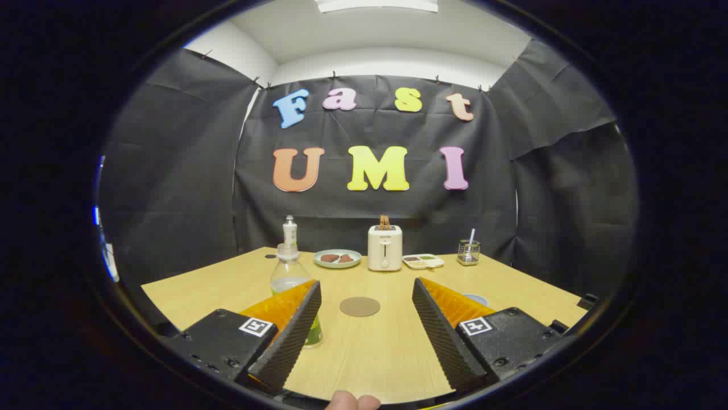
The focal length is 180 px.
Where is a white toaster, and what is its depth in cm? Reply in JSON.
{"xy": [385, 247], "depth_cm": 61.1}
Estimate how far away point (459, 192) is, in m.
0.95
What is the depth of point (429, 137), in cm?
96.8
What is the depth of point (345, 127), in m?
0.98
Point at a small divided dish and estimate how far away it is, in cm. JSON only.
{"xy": [424, 261], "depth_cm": 66.5}
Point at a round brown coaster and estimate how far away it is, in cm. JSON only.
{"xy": [360, 307], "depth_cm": 36.0}
